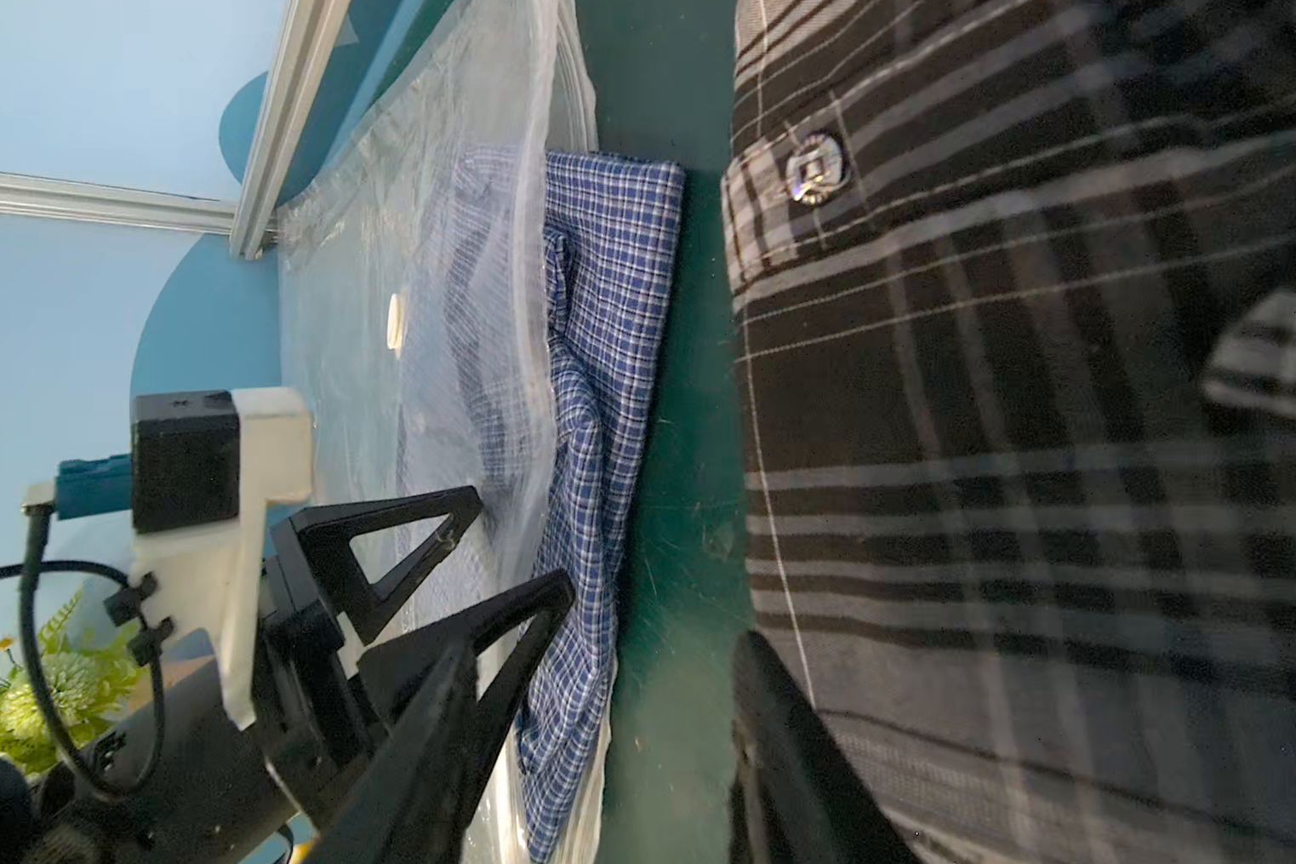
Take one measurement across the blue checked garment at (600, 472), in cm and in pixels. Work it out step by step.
Real size: about 23.4 cm
Opposite edges: (585, 771), (616, 157)
Size in pixels = sqrt((616 - 585)^2 + (771 - 157)^2) = 615 px
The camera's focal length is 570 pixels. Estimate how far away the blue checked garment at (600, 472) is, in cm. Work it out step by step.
Depth = focal length * real size / size in pixels = 570 * 23.4 / 615 = 21.7 cm
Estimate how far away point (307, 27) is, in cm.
39.0
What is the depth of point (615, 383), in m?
0.22
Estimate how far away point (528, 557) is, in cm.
25.5
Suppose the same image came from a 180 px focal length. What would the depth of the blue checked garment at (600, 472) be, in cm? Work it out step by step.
Depth = focal length * real size / size in pixels = 180 * 23.4 / 615 = 6.8 cm
